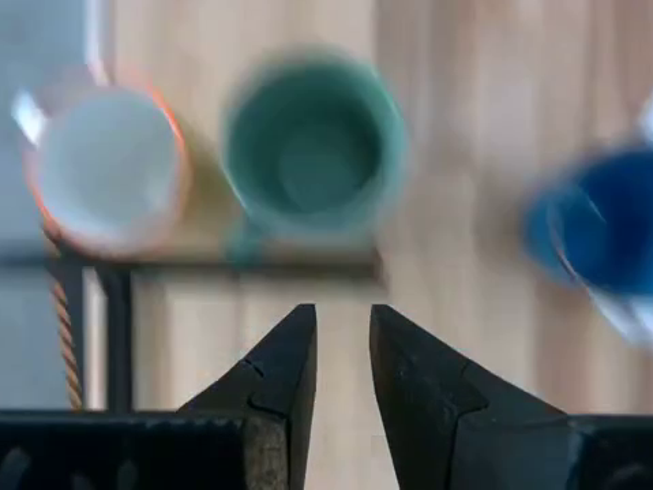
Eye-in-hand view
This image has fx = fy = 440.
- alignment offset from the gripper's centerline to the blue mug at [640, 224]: 202 mm to the right, 26 mm down.
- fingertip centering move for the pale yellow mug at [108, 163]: 111 mm to the left, 20 mm up.
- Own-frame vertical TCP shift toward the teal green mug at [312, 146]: Up.
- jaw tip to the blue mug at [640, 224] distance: 267 mm.
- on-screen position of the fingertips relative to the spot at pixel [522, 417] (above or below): Above.
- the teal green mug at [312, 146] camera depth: 303 mm.
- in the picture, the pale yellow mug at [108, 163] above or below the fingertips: Above.
